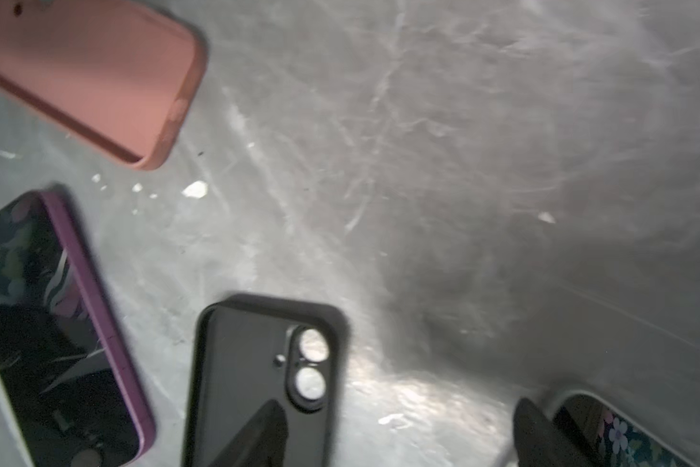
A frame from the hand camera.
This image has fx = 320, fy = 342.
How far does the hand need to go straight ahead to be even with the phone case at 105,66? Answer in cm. 14
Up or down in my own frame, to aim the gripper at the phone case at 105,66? up
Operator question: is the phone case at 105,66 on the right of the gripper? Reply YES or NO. NO
